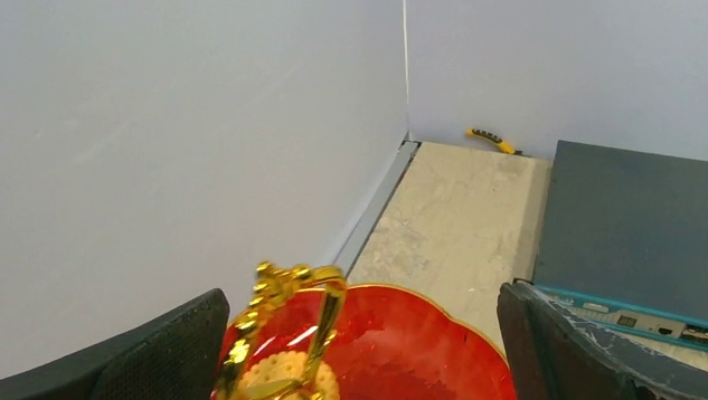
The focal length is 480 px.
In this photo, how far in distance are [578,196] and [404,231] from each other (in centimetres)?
22.4

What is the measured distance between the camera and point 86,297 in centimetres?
29.5

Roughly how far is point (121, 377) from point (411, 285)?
0.48 meters

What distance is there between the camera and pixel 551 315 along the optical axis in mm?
107

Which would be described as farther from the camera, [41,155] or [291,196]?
[291,196]

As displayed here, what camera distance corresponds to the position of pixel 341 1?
21.06 inches

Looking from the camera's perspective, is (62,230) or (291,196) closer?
(62,230)

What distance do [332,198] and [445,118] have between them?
0.30 meters

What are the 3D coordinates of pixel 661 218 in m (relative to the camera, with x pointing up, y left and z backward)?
(-0.021, -0.362, -0.534)

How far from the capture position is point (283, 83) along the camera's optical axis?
1.489 feet

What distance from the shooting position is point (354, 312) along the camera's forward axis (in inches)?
8.57

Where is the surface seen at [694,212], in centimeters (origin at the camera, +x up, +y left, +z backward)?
(-1.5, -40.6, -53.7)

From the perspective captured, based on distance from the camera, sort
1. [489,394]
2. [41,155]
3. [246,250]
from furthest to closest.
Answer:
1. [246,250]
2. [41,155]
3. [489,394]

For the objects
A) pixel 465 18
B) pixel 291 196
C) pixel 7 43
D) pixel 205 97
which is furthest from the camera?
pixel 465 18

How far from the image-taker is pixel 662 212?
54.2 centimetres

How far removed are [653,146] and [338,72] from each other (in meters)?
0.48

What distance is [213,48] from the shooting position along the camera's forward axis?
363 millimetres

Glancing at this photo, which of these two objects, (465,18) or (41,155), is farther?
(465,18)

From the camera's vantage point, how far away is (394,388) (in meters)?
0.20

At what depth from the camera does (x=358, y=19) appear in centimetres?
57.7

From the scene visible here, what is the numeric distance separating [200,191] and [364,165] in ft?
1.06

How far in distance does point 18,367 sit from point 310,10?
37.0 centimetres

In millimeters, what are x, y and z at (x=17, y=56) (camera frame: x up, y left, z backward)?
(68, 160, -244)
